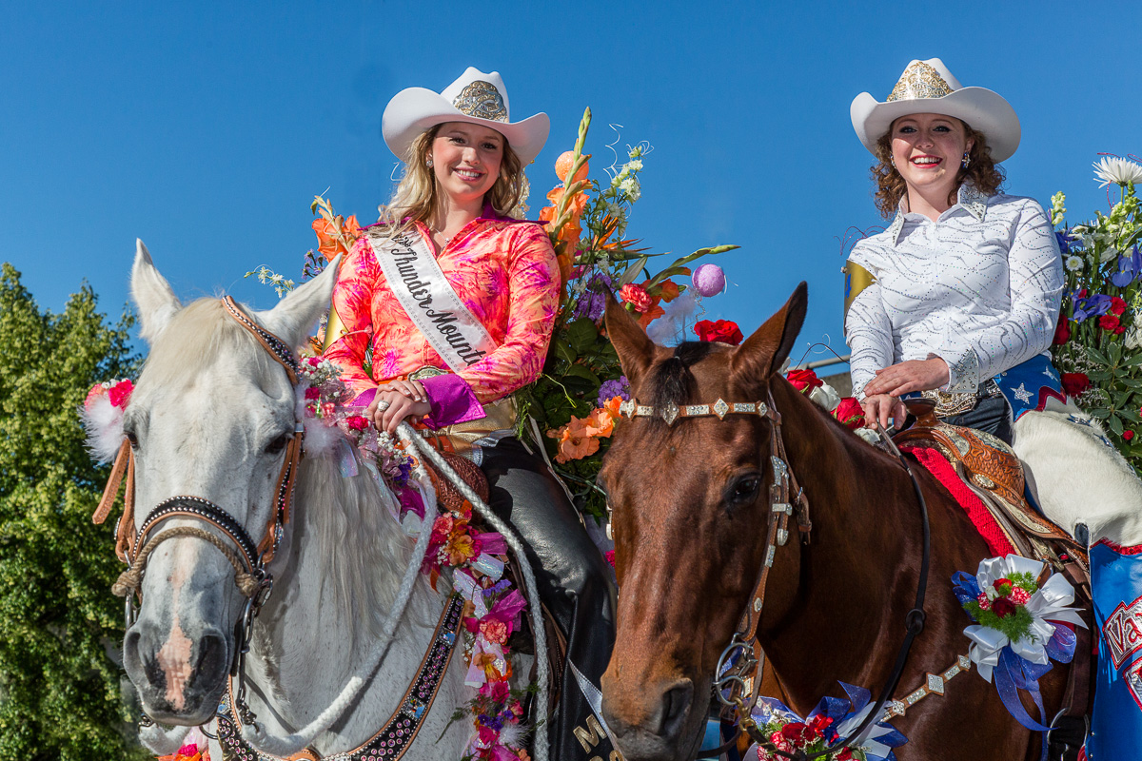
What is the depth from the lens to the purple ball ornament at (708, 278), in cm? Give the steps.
Edges: (692, 280), (726, 280)
True size across the line of sight ≈ 19.9 cm
Size in the image = 726 − 692 = 34 px
Focal length ≈ 870 px
Distance from the camera = focal length × true size ÷ size in the image = 870 × 19.9 ÷ 34 = 509.2 cm
